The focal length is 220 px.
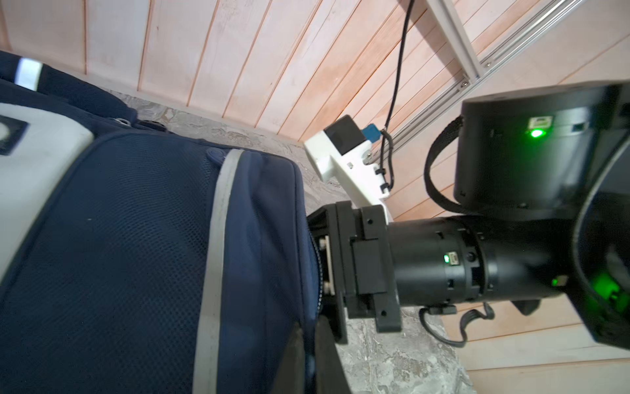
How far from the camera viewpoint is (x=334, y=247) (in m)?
0.121

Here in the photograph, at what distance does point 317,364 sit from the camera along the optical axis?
0.067 m

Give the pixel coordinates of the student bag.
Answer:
(136, 239)

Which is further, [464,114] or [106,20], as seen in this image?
[106,20]

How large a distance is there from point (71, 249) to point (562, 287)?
0.261 m

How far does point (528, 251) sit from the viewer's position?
12.6 cm

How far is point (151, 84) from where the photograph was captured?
1.255 ft

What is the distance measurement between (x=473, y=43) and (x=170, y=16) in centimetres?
65.9

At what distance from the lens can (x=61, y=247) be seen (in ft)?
0.350

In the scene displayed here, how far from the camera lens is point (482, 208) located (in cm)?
12.5

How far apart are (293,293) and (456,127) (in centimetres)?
13.0

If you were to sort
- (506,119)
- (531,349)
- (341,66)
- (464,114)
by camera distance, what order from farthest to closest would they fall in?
(531,349) > (341,66) > (464,114) > (506,119)

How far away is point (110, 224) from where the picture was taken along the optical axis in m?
0.113

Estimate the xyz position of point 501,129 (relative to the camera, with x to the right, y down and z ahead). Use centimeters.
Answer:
(9.2, -3.3, 10.6)

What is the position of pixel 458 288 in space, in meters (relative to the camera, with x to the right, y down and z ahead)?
(0.091, 0.049, 0.133)

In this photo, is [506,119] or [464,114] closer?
[506,119]

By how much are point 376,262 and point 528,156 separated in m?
0.085

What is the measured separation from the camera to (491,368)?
22.84 inches
